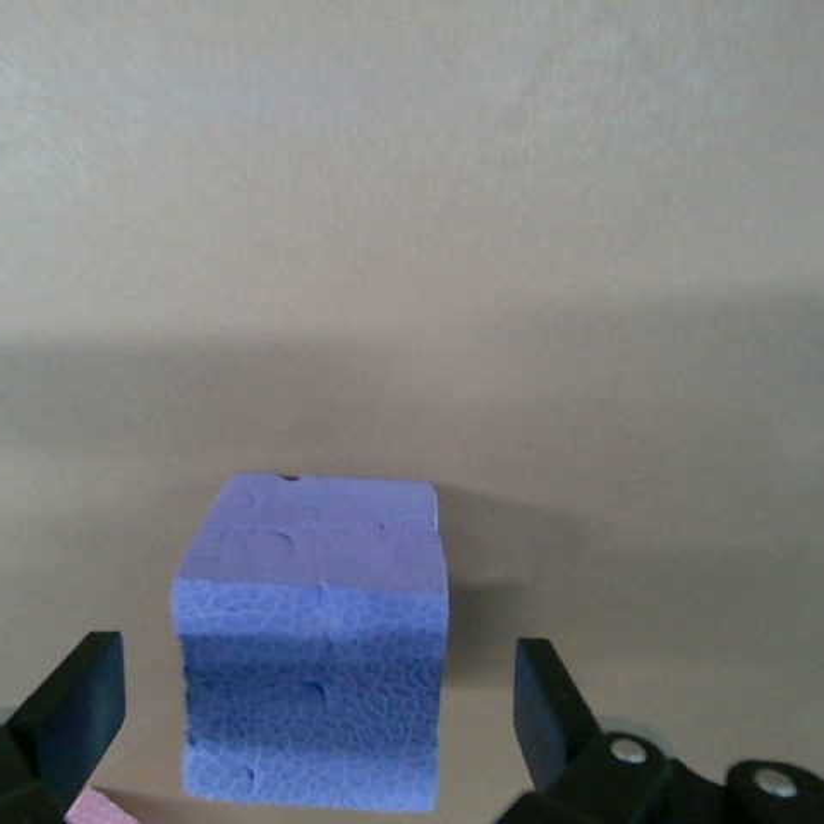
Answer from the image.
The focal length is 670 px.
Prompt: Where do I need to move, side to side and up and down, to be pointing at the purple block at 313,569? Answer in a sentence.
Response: Jog 0.0 cm left and 3.2 cm up.

